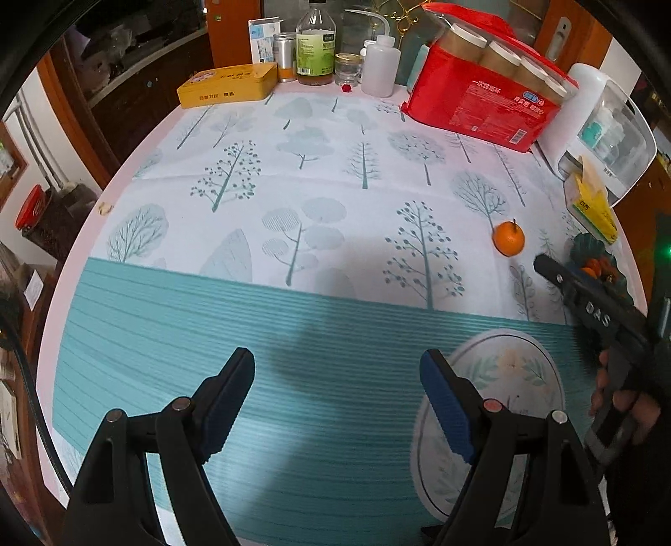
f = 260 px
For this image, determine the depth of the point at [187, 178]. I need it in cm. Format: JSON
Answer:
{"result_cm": 26.7}
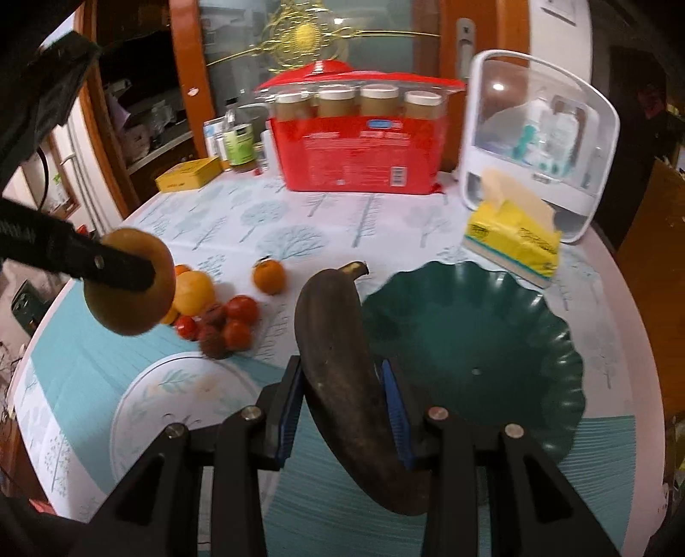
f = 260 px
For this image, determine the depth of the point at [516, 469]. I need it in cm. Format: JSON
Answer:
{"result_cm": 4.7}
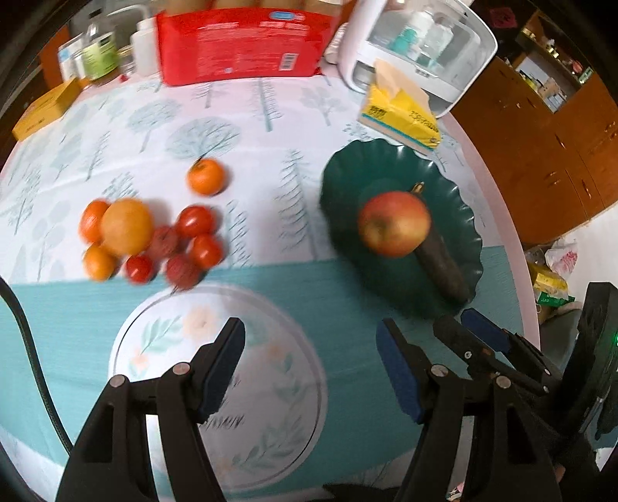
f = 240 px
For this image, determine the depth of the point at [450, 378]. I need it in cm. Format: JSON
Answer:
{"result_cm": 6.7}
